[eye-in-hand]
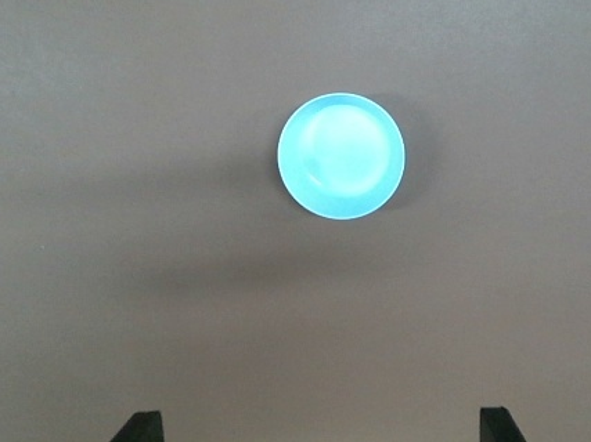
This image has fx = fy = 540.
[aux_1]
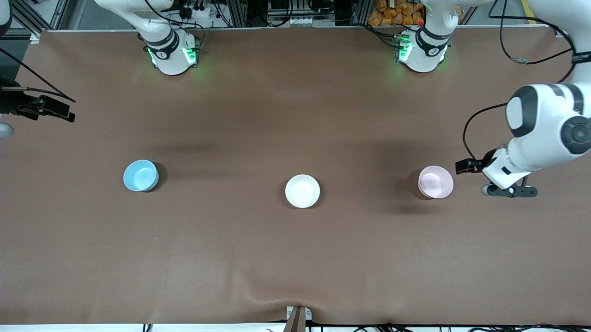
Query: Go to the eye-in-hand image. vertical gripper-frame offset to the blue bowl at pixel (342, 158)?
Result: 8.1 centimeters up.
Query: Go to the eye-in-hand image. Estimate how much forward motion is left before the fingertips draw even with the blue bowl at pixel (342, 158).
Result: 40.1 centimeters.
